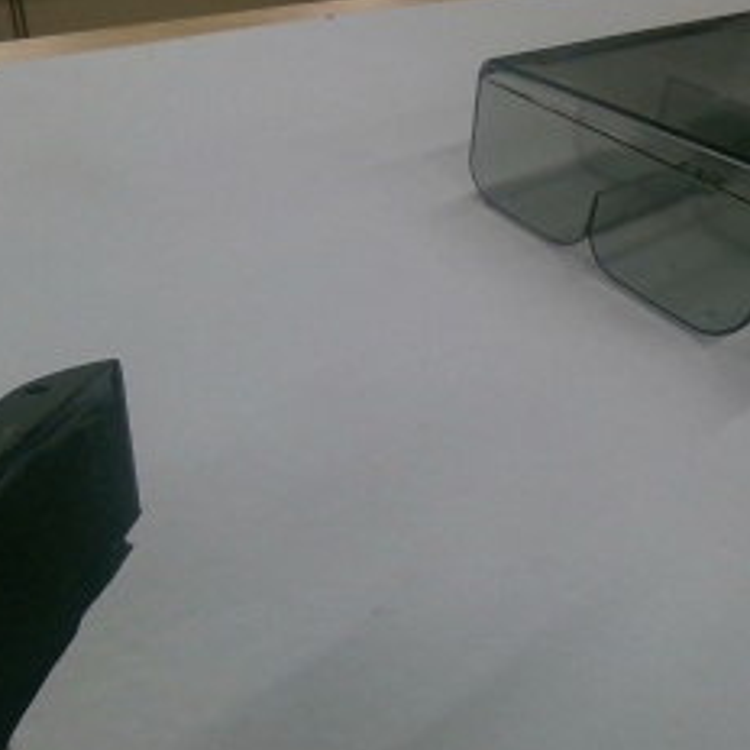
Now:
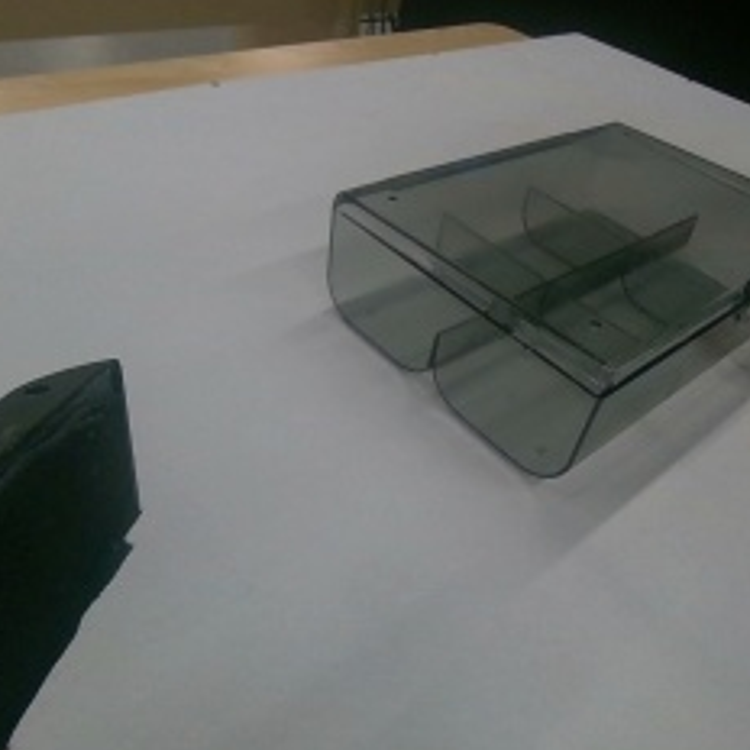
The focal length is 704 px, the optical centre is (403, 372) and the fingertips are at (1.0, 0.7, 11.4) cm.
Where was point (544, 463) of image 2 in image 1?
[719, 322]
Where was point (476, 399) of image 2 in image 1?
[639, 266]
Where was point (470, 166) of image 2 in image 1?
[613, 45]
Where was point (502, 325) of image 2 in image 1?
[678, 165]
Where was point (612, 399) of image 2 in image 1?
out of view
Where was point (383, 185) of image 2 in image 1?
[530, 57]
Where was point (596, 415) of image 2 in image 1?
out of view
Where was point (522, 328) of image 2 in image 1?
[703, 159]
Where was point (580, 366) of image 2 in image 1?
out of view
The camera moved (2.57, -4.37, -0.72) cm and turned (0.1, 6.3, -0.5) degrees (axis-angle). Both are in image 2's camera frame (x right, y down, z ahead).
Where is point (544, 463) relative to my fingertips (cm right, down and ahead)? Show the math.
Same point in image 1: (719, 322)
Lens distortion: small
Without the rotation = (719, 322) rotated by (-0.1, -6.3, 0.5) degrees = (630, 328)
Shift in y = 328 - 463 = -135 px
Pixels from centre = 328 - 372 = -44 px
Depth = (focal length × move down - pixels from centre × move ahead) / shift = (704 × (-4.37) - (-44) × (-0.72)) / (-135) = (-3076.48 - 31.68) / (-135) = -3108.16 / (-135) = 23.0 cm
Right of the camera = (x - centre x) × depth / focal length = (544 - 403) × 23.0 / 704 = 4.6 cm
Down from the camera = (y - centre y) × depth / focal length = (463 - 372) × 23.0 / 704 = 3.0 cm
From the fingertips = (right, down, depth) - fingertips = (4.6, 3.0, 23.0) - (1.0, 0.7, 11.4) = (3.6, 2.3, 11.6) cm
Is that point where the fingertips would close? no
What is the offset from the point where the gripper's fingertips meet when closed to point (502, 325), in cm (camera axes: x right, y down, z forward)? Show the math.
Same point in image 1: (678, 165)
Lens distortion: small
Without the rotation = (678, 165) rotated by (-0.1, -6.3, 0.5) degrees = (594, 176)
Shift in y = 176 - 325 = -149 px
Pixels from centre = 176 - 372 = -196 px
Depth = (focal length × move down - pixels from centre × move ahead) / shift = (704 × (-4.37) - (-196) × (-0.72)) / (-149) = (-3076.48 - 141.12) / (-149) = -3217.6 / (-149) = 21.6 cm
Right of the camera = (x - centre x) × depth / focal length = (502 - 403) × 21.6 / 704 = 3.0 cm
Down from the camera = (y - centre y) × depth / focal length = (325 - 372) × 21.6 / 704 = -1.4 cm
From the fingertips = (right, down, depth) - fingertips = (3.0, -1.4, 21.6) - (1.0, 0.7, 11.4) = (2.0, -2.1, 10.2) cm
Is that point where the fingertips would close? no
